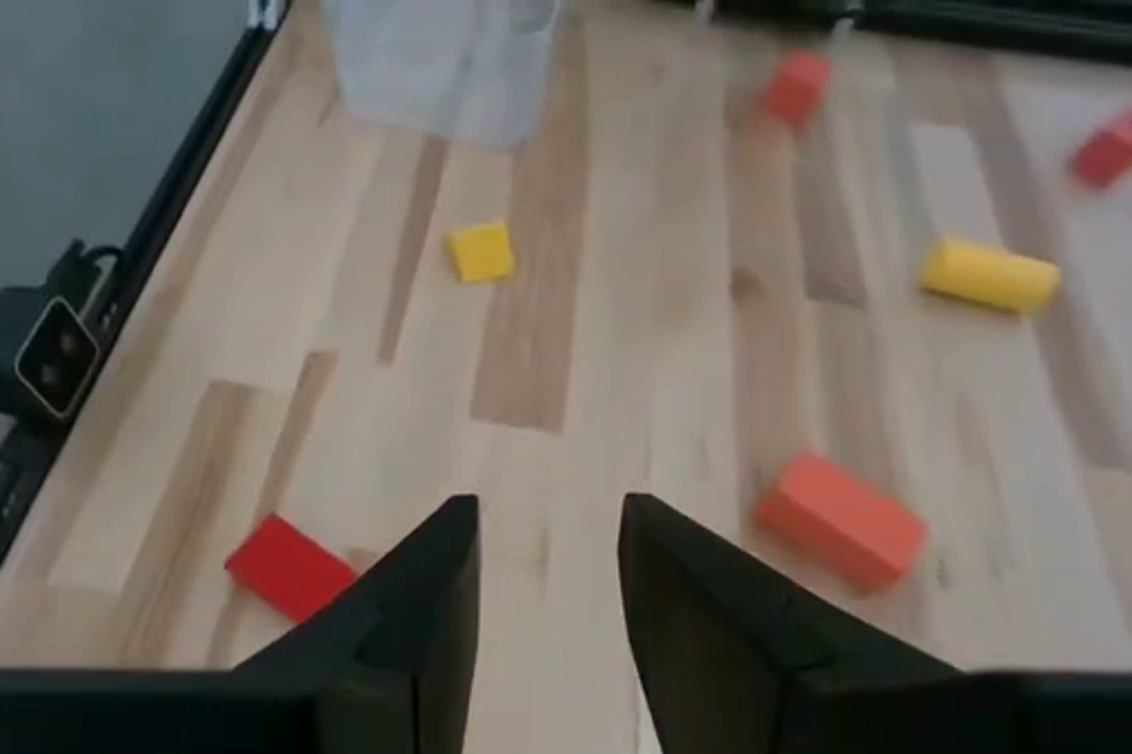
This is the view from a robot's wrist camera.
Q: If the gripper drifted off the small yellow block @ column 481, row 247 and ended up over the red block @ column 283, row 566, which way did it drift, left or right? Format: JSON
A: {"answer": "left"}
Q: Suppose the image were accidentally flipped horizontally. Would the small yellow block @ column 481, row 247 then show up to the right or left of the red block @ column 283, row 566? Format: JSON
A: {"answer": "left"}
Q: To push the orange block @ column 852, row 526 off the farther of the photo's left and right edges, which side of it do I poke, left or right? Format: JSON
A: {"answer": "right"}
